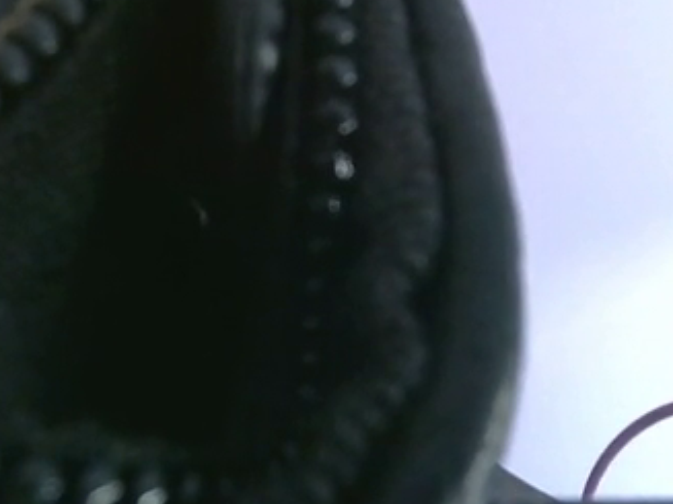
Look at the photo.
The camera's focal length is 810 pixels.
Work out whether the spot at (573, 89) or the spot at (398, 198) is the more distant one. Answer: The spot at (573, 89).
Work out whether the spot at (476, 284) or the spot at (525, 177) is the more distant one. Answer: The spot at (525, 177).
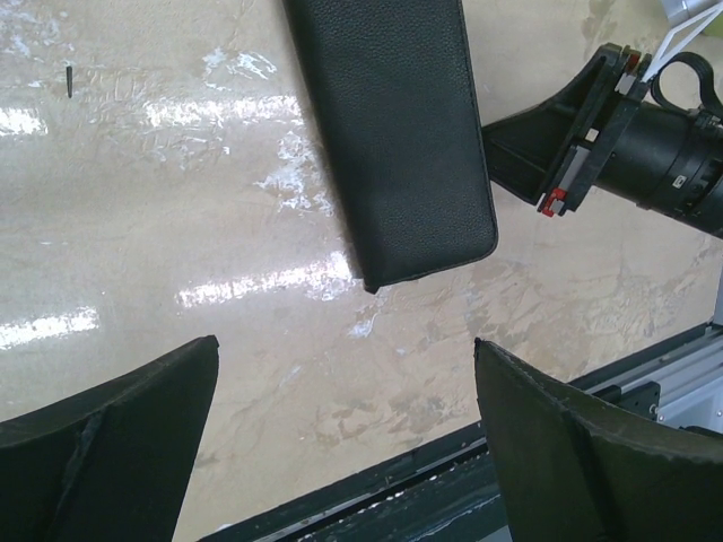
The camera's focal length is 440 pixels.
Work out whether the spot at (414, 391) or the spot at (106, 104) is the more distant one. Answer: The spot at (414, 391).
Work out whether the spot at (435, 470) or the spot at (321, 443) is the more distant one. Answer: The spot at (435, 470).
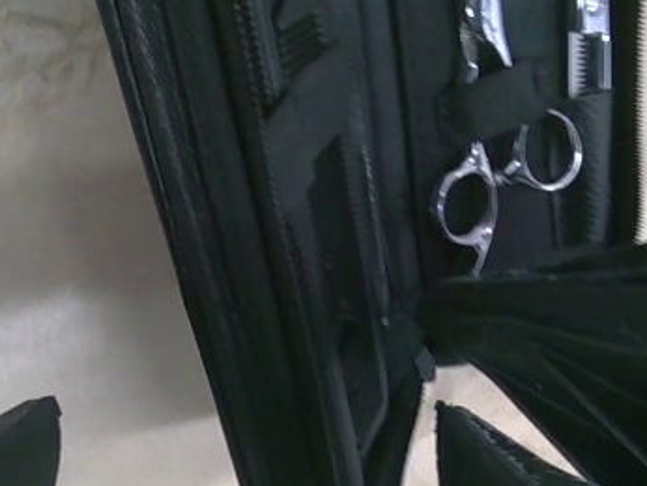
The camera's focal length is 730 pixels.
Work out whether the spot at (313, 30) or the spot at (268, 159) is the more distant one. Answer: The spot at (313, 30).
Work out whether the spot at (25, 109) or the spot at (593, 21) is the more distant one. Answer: The spot at (593, 21).
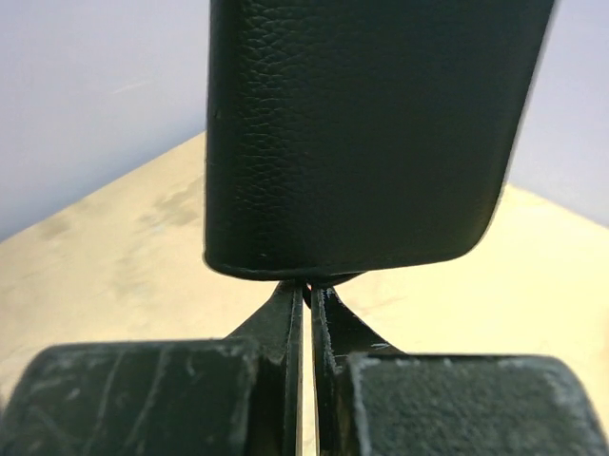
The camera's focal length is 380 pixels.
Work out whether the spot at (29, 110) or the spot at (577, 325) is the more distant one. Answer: The spot at (29, 110).
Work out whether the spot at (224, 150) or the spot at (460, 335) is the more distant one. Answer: The spot at (460, 335).
